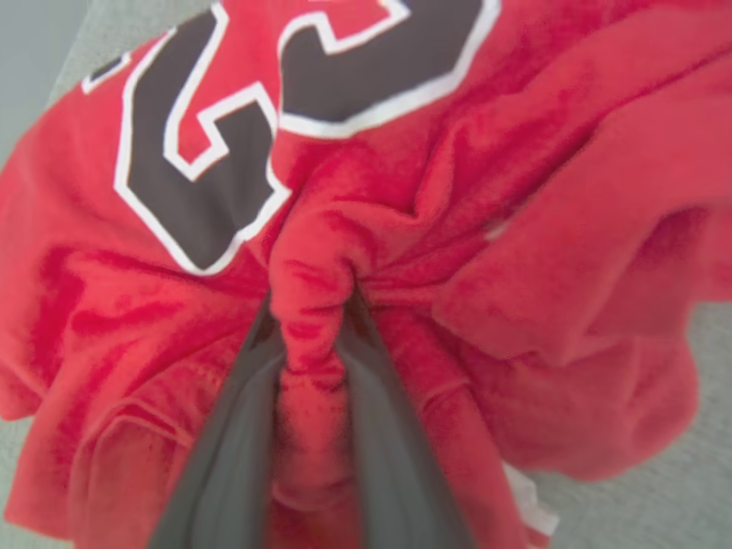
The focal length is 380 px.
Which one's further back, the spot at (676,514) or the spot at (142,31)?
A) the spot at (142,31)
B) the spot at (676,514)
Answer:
A)
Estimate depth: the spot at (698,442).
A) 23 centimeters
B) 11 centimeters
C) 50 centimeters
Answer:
B)
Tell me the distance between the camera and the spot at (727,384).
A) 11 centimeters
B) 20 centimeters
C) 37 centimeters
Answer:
A)
